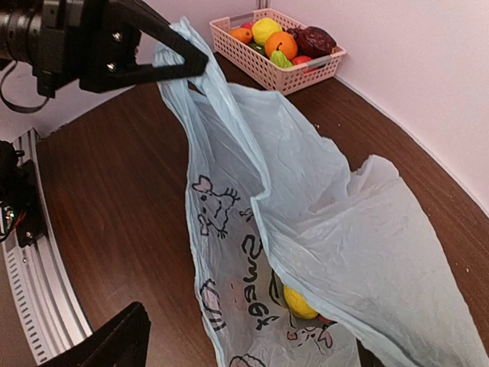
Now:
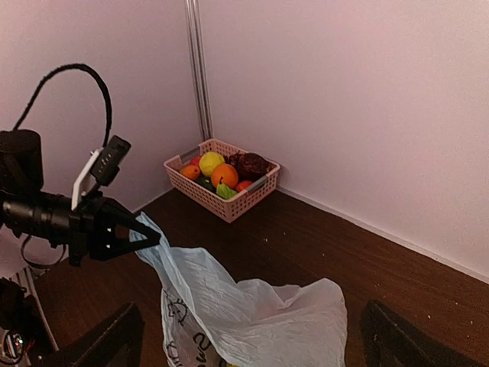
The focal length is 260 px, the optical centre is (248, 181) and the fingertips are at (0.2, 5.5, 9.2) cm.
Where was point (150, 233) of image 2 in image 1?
[191, 53]
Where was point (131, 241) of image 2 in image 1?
[155, 66]
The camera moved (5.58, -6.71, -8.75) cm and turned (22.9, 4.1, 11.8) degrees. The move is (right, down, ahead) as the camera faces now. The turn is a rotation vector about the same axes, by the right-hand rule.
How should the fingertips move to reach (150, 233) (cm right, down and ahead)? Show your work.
In image 1: (191, 53)
Lens distortion: too large to triangulate
Depth ≈ 29.1 cm
Right of the camera ≈ -11.6 cm
Down from the camera ≈ 6.2 cm
From the fingertips = (right, down, depth) - fingertips = (-11.6, 6.2, 29.1) - (0.2, 5.5, 9.2) = (-11.8, 0.7, 19.9) cm
Would the fingertips close on that exact spot? no
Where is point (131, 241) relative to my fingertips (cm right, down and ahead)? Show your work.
In image 1: (155, 66)
Lens distortion: too large to triangulate
Depth ≈ 28.6 cm
Right of the camera ≈ -14.1 cm
Down from the camera ≈ 7.2 cm
From the fingertips = (right, down, depth) - fingertips = (-14.1, 7.2, 28.6) - (0.2, 5.5, 9.2) = (-14.3, 1.7, 19.4) cm
Would the fingertips close on that exact spot? no
